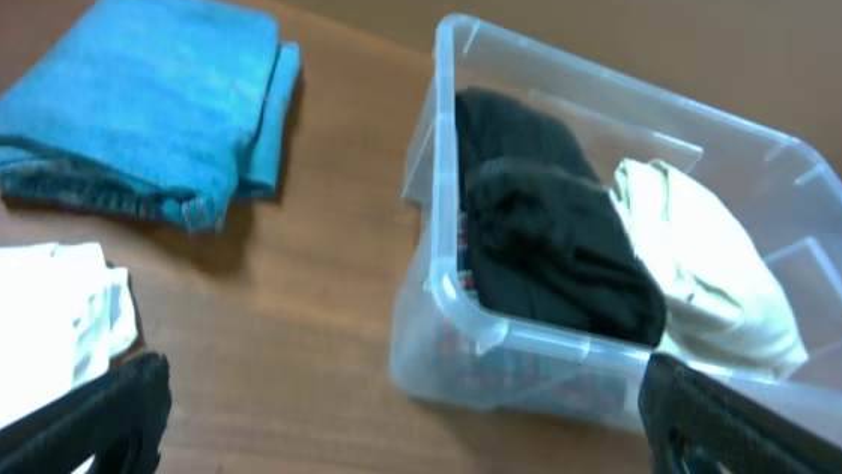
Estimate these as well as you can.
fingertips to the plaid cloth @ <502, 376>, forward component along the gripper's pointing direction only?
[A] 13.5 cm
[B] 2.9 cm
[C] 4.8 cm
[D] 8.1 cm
[A] 13.5 cm
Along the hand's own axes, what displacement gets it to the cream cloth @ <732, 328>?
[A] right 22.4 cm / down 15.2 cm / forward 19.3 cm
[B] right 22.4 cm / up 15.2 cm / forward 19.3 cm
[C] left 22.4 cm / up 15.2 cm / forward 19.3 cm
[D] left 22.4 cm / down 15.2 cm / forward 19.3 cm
[A] right 22.4 cm / down 15.2 cm / forward 19.3 cm
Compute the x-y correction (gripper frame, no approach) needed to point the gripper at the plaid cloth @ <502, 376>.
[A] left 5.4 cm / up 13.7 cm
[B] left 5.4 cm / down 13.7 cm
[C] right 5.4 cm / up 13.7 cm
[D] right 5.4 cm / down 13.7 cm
[D] right 5.4 cm / down 13.7 cm
